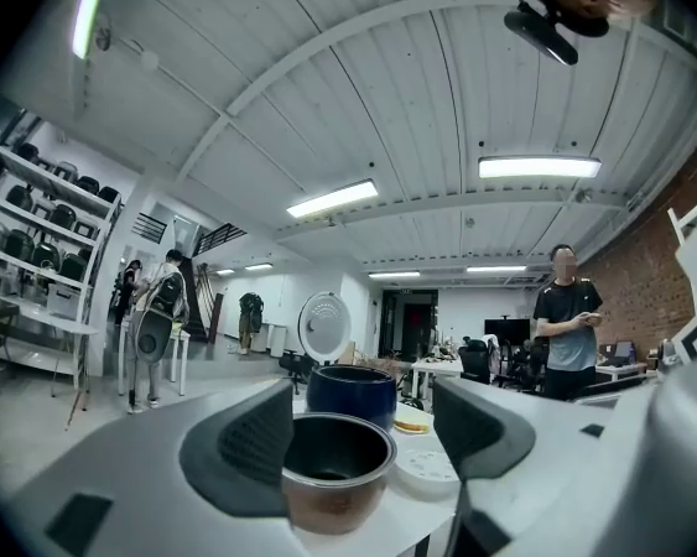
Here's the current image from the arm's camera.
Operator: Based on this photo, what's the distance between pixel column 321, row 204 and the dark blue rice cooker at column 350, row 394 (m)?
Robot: 2.06m
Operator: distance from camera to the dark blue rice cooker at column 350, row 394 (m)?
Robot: 0.42m
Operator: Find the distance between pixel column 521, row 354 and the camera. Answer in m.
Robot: 2.82m
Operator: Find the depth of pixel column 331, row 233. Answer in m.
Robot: 3.51m
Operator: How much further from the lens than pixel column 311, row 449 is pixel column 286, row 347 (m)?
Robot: 3.78m
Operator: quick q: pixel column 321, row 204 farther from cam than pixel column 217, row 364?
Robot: nope
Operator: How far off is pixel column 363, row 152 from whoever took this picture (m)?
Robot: 1.79m
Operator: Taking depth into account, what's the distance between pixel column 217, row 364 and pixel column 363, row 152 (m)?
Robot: 3.67m
